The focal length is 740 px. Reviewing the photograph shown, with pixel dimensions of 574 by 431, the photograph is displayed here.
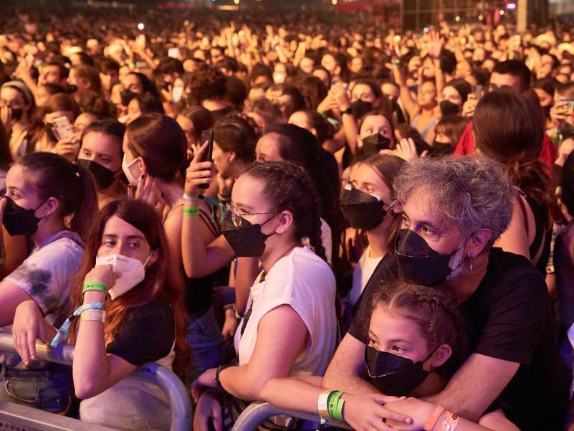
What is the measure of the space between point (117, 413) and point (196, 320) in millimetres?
905

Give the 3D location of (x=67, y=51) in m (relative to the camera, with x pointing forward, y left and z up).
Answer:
(13.41, 3.81, 2.86)

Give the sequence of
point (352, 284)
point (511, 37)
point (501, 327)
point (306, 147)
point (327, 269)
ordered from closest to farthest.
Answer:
point (501, 327), point (327, 269), point (352, 284), point (306, 147), point (511, 37)

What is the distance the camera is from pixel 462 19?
34.1 meters

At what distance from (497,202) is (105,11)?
5197 centimetres

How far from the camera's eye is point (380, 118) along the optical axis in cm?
541

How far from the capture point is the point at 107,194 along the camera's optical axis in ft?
14.3

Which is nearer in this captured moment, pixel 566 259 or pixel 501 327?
pixel 501 327

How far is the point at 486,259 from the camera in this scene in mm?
2249

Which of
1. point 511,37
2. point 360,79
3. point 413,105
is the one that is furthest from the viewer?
point 511,37

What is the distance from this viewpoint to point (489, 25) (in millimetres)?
28273

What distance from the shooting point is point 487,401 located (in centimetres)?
203

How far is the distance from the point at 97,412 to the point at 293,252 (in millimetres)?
920

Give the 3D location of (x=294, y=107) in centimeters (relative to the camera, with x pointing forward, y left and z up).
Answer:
(657, -8, 95)

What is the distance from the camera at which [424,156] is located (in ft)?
8.53

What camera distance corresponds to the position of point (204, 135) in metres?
3.67

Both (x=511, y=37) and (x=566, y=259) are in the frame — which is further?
(x=511, y=37)

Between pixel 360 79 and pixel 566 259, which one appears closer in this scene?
pixel 566 259

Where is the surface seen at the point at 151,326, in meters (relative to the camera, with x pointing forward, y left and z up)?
(2.59, 0.46, -0.38)

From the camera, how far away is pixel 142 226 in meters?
2.83

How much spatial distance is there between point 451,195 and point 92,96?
18.0 feet

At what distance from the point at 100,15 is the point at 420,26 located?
68.4 feet

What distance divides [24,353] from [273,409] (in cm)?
98
